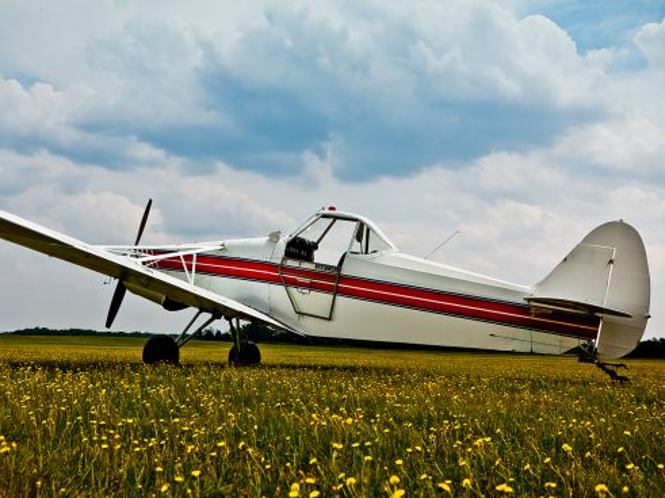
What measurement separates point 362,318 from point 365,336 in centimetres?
33

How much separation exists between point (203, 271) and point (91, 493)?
436 inches

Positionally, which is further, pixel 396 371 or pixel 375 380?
pixel 396 371

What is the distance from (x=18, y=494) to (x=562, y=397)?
7.16m

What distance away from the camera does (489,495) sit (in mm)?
3511

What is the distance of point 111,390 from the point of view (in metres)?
7.17

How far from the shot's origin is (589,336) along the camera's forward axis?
11577mm

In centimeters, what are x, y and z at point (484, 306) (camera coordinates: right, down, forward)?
(262, 100, 1154)

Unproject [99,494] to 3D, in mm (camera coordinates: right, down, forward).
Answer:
(-1151, 1215, 3179)

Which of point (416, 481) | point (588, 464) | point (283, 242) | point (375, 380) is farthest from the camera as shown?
point (283, 242)

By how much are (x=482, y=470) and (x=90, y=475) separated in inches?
91.3

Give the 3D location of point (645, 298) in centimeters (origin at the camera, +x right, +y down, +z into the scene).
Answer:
(553, 88, 1195)

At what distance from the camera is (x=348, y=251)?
41.0 ft

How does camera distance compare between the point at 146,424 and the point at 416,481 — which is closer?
the point at 416,481

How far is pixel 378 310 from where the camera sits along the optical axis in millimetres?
12028

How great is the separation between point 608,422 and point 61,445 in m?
4.77

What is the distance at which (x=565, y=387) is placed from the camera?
10404 millimetres

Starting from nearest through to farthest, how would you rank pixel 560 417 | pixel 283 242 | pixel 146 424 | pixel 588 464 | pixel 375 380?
1. pixel 588 464
2. pixel 146 424
3. pixel 560 417
4. pixel 375 380
5. pixel 283 242

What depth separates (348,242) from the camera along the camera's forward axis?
41.2ft

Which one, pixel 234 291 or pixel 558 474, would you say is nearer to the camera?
pixel 558 474

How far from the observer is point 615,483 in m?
3.72

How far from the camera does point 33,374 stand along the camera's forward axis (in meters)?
9.20

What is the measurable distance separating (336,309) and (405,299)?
54.2 inches
